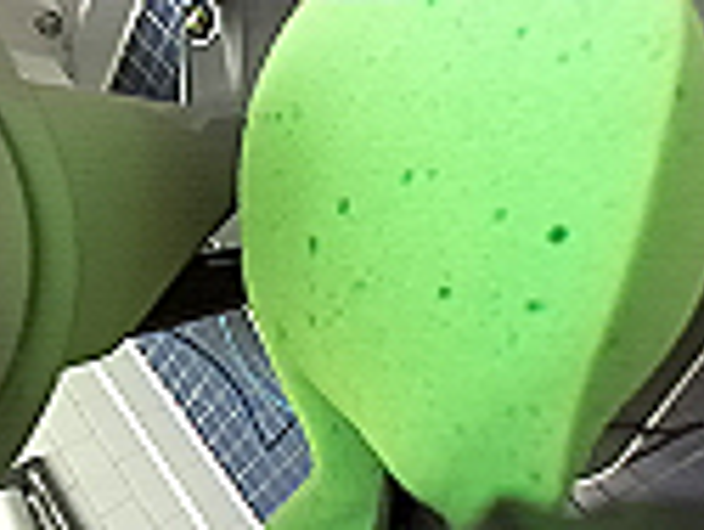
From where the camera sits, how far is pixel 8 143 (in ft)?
0.282

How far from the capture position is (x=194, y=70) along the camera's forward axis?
60.8cm

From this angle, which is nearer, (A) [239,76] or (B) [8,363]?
(B) [8,363]

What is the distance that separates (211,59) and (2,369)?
585mm

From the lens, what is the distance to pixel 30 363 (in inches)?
3.71

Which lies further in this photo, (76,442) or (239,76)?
(76,442)

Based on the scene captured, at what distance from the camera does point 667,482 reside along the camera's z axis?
0.655 metres

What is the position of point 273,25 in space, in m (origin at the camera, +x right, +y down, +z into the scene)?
(-0.086, -0.261, 0.536)

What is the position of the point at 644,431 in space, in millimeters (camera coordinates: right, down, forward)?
(224, 127, 373)

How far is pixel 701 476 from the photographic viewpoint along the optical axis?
641mm

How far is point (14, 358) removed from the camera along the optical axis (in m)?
0.090

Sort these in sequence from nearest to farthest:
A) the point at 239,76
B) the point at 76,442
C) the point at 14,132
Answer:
1. the point at 14,132
2. the point at 239,76
3. the point at 76,442

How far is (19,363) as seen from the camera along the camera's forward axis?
92 mm

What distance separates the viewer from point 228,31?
57.8cm

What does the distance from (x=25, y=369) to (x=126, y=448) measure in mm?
1076

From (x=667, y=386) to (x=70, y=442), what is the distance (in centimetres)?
105.1

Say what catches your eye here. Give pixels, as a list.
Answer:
- sponge [487,239]

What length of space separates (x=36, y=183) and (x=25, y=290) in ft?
0.066
